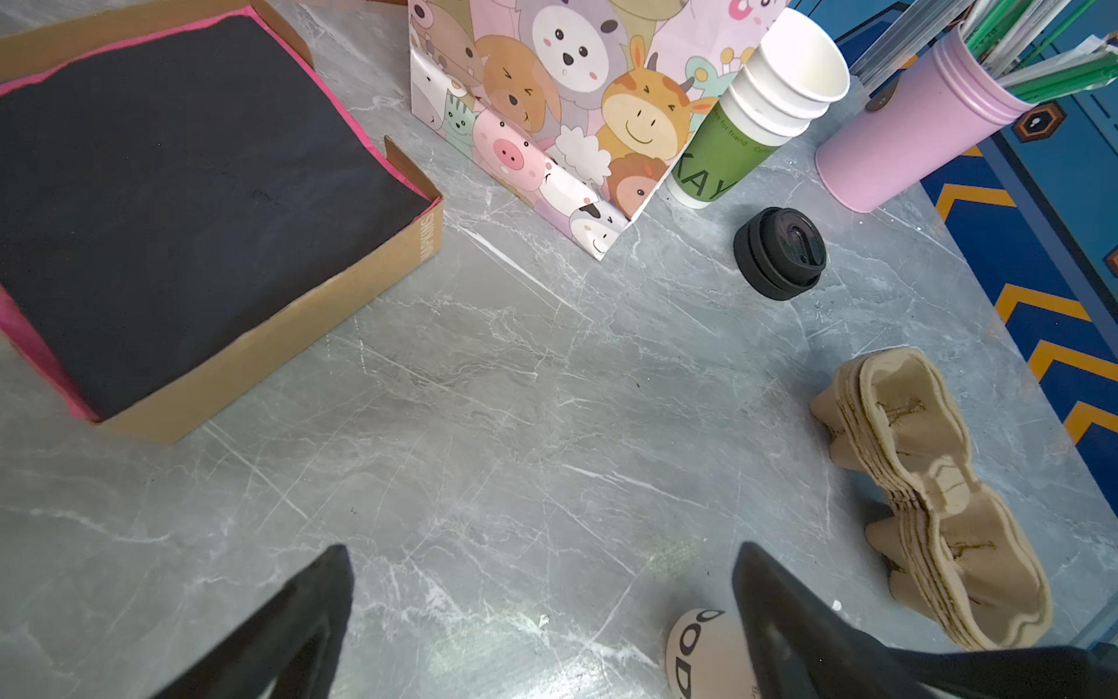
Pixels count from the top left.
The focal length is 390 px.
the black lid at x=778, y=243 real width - 9.1 centimeters.
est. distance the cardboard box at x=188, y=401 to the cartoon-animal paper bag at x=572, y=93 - 27.2 centimeters.
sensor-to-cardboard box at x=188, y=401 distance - 20.4 centimeters.
